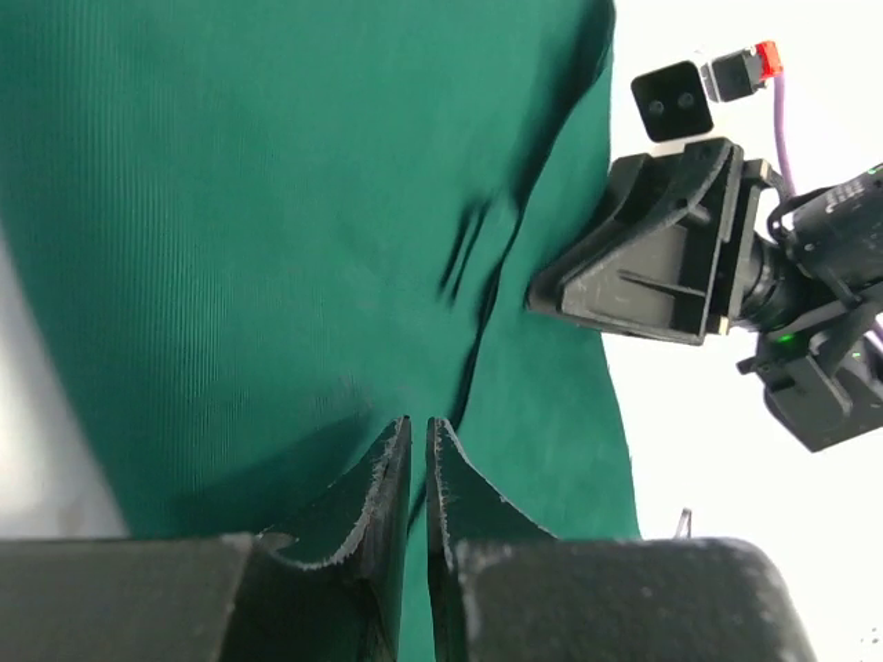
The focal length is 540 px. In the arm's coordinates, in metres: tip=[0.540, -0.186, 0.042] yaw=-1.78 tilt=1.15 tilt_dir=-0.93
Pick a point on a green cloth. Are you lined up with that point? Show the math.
Green cloth: at (246, 186)
Going straight down, the gripper lands at: (370, 415)
Gap right in the picture ~ -0.040 m
Gap up in the picture ~ 0.060 m
Picture right, in the arm's axes = (cos(yaw), sin(yaw)) = (cos(-1.78), sin(-1.78)) = (-0.208, -0.978)
Picture up, in the arm's axes = (-sin(yaw), cos(yaw)) = (0.978, -0.208)
Move = gap right * picture right + gap up * picture up = -0.040 * (-0.208, -0.978) + 0.060 * (0.978, -0.208) = (0.067, 0.027) m
New position = tip + move = (0.540, -0.186) + (0.067, 0.027) = (0.607, -0.159) m
Length of the move = sqrt(0.067**2 + 0.027**2) = 0.072 m
Lined up (within 0.02 m)? 0.072 >= 0.02, so no
